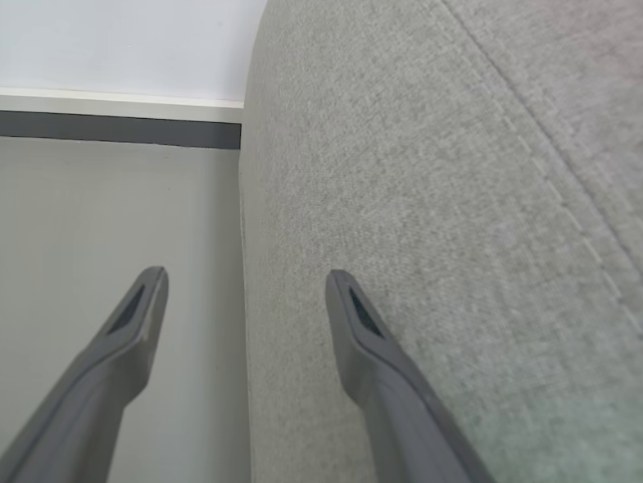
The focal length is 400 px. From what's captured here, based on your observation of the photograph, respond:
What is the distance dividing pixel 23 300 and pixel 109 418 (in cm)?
37.4

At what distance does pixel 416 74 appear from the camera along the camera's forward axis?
12.4 centimetres

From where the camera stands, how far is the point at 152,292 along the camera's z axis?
8.9 centimetres

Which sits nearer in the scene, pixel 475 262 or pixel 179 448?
pixel 475 262

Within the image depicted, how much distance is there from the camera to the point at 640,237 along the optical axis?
80 millimetres

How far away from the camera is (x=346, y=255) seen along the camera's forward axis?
4.68 inches

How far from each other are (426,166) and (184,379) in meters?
0.32

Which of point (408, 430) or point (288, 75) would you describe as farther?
point (288, 75)

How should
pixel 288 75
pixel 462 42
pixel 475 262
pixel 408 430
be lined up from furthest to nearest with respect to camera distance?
pixel 288 75, pixel 462 42, pixel 475 262, pixel 408 430

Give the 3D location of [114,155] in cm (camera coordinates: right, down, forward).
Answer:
(-27.2, -11.5, 48.6)

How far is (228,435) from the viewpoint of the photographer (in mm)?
330

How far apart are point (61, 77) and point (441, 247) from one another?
0.52m

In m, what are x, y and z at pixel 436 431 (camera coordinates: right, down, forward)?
(0.018, 0.031, 0.067)

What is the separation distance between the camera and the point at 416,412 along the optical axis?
70 mm

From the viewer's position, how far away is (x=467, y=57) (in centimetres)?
11.7

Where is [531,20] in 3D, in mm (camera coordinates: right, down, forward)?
(56, -59, 116)

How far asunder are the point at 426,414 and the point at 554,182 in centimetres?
5.5

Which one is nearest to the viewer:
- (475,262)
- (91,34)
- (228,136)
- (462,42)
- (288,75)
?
(475,262)

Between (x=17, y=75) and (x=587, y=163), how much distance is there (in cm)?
56.3

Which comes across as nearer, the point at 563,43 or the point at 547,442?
the point at 547,442

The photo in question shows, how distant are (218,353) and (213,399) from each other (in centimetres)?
4.5

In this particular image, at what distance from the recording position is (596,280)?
0.259ft

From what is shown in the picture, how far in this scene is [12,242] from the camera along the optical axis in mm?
373
